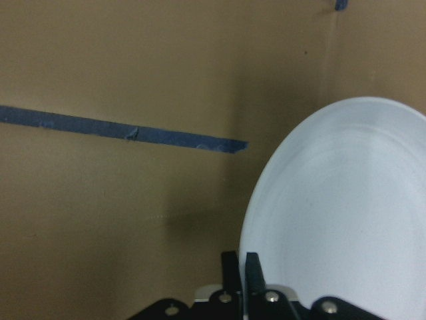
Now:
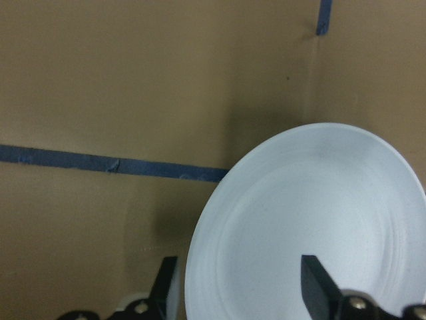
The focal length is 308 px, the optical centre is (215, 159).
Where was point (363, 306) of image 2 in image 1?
on the gripper
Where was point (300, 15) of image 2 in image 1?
out of view
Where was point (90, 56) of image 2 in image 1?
out of view
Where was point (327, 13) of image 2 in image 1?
out of view
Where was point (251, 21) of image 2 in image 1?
out of view
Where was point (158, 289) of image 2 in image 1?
on the gripper
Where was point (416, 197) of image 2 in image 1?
out of view
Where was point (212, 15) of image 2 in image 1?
out of view
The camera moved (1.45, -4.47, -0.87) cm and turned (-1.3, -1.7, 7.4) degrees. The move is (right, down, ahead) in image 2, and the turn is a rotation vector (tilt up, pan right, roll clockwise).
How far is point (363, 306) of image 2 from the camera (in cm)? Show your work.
Match in image 1: it moves with the camera, so can't triangulate
Depth by eye: about 10.6 cm
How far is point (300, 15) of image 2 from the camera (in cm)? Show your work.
Match in image 1: out of view, so can't triangulate
Depth by eye: about 23.3 cm
